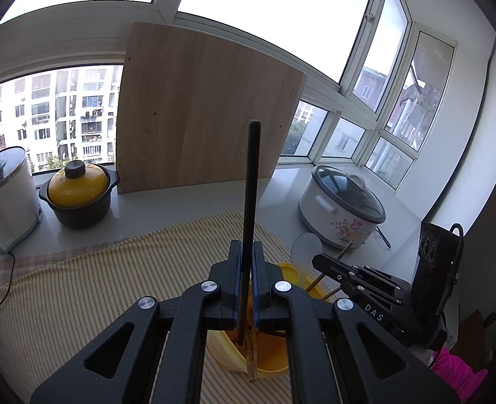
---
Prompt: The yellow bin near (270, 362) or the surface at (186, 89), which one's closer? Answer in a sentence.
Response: Of the surface at (186, 89) and the yellow bin near (270, 362), the camera is closer to the yellow bin near (270, 362).

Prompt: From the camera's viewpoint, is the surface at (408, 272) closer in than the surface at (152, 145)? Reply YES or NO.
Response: NO

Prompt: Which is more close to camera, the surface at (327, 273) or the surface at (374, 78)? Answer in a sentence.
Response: Of the surface at (327, 273) and the surface at (374, 78), the shallower in depth is the surface at (327, 273).

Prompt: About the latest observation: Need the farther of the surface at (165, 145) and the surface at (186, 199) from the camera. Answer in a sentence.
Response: Out of the surface at (165, 145) and the surface at (186, 199), the one further from the camera is the surface at (186, 199).

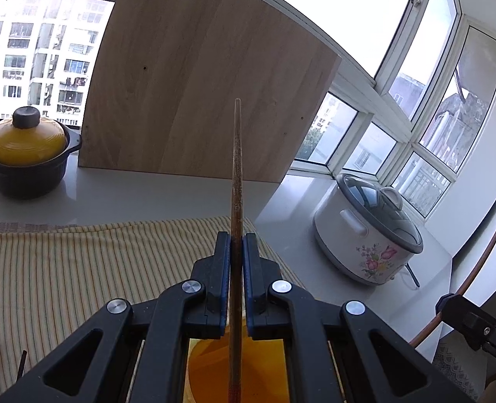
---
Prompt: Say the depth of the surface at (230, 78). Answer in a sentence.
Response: The estimated depth of the surface at (230, 78) from the camera is 42.3 cm.

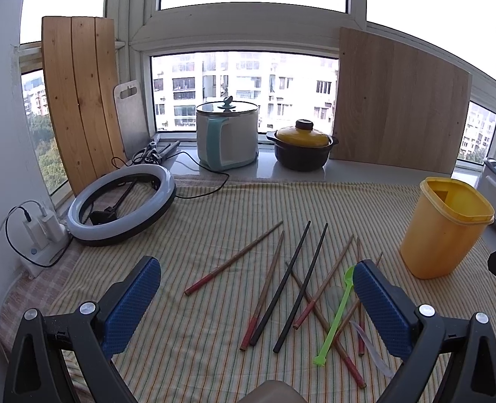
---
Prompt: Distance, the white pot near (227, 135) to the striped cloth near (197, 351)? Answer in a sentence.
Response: Going straight from the white pot near (227, 135) to the striped cloth near (197, 351) covers 45.1 cm.

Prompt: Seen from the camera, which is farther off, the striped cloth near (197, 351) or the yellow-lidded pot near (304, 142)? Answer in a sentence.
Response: Of the striped cloth near (197, 351) and the yellow-lidded pot near (304, 142), the one with the larger depth is the yellow-lidded pot.

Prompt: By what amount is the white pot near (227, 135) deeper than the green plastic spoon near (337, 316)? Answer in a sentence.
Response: Seen from the camera, the white pot near (227, 135) lies further off than the green plastic spoon near (337, 316) by about 27.6 cm.

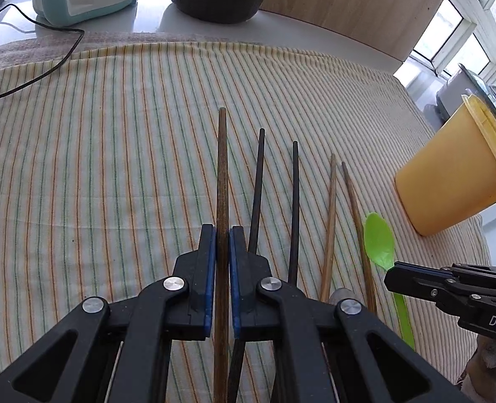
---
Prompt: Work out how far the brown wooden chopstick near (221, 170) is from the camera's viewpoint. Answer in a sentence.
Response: In this image, the depth of the brown wooden chopstick near (221, 170) is roughly 18.2 cm.

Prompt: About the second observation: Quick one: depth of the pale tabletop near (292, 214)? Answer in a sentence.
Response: From where the picture was taken, the pale tabletop near (292, 214) is about 60.5 cm away.

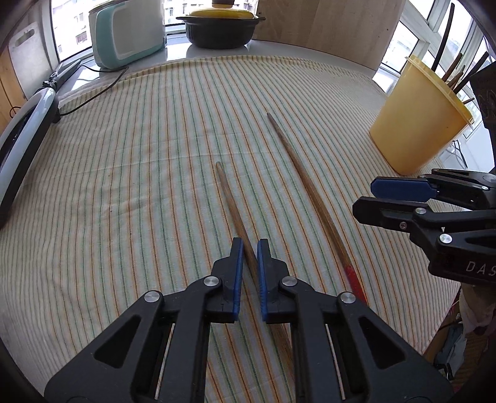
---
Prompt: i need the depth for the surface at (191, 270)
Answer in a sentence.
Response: From where the picture was taken, the surface at (191, 270) is about 11.5 cm away.

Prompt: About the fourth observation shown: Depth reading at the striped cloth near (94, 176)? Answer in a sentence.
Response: The striped cloth near (94, 176) appears at a camera distance of 15.6 cm.

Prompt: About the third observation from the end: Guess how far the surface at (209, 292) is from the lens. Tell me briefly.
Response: The depth at the surface at (209, 292) is 29.9 cm.

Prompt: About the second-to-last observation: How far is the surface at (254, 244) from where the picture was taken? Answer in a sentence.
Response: The z-distance from the camera to the surface at (254, 244) is 17.7 cm.

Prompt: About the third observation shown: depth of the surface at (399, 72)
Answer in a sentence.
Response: The camera's distance to the surface at (399, 72) comes out to 51.3 cm.

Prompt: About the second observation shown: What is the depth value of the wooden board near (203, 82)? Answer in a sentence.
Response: Seen from the camera, the wooden board near (203, 82) lies at a depth of 40.0 cm.

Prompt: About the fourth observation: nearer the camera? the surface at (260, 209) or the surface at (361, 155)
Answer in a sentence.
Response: Of the surface at (361, 155) and the surface at (260, 209), the one nearer the lens is the surface at (260, 209).

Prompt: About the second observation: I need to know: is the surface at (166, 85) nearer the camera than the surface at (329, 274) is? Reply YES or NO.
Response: YES

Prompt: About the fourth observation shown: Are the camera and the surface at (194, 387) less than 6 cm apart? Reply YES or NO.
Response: NO

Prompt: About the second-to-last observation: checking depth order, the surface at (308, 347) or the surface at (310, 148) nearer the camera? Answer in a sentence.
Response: Checking the surface at (308, 347) against the surface at (310, 148), the one with less depth is the surface at (308, 347).

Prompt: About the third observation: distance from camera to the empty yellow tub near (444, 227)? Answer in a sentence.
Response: The camera's distance to the empty yellow tub near (444, 227) comes out to 23.4 cm.

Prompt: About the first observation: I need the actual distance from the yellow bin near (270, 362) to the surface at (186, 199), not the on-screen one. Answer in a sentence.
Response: The Euclidean distance from the yellow bin near (270, 362) to the surface at (186, 199) measures 42.7 cm.

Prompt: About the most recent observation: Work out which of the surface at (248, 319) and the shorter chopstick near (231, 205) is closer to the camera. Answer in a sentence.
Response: From the camera's viewpoint, the closer of the surface at (248, 319) and the shorter chopstick near (231, 205) is the surface at (248, 319).

